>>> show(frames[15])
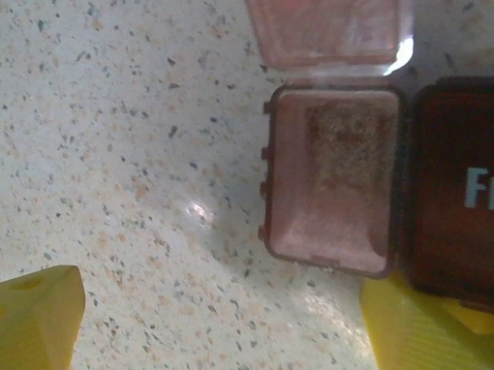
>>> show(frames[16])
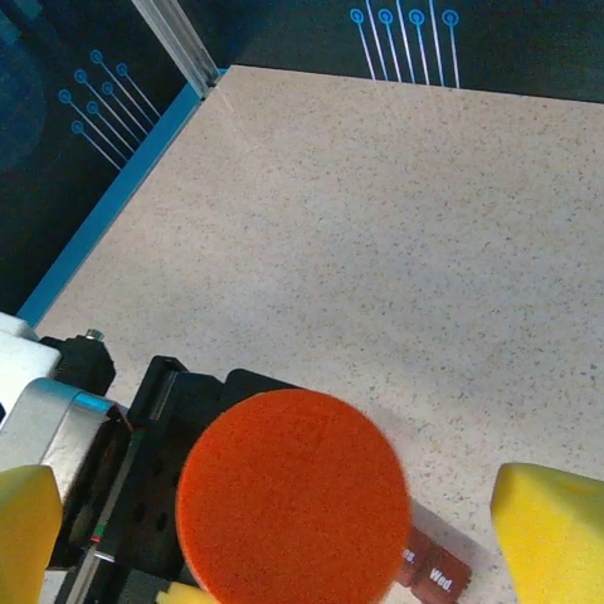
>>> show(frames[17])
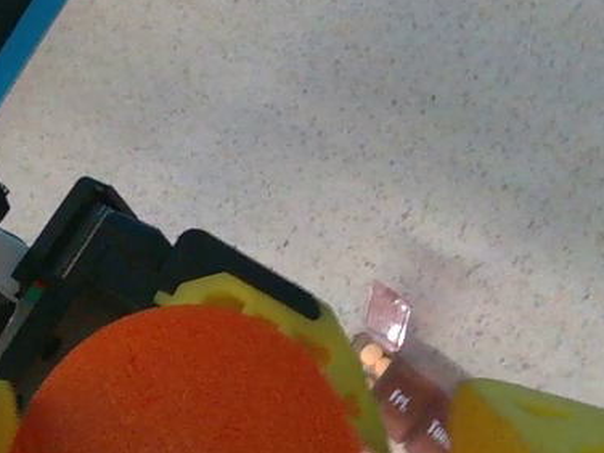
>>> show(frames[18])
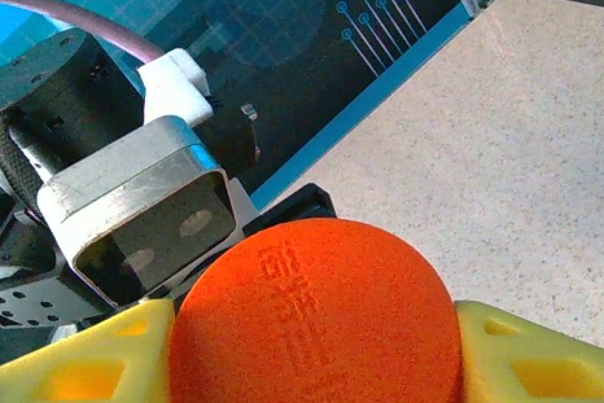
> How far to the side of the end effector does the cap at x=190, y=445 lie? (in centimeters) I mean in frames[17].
Left 0.6 cm.
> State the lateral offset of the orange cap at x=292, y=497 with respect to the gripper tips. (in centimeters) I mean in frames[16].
Right 0.4 cm.
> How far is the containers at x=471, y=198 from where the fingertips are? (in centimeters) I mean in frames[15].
5.7 cm.
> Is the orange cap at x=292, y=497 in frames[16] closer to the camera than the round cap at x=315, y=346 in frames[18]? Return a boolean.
False
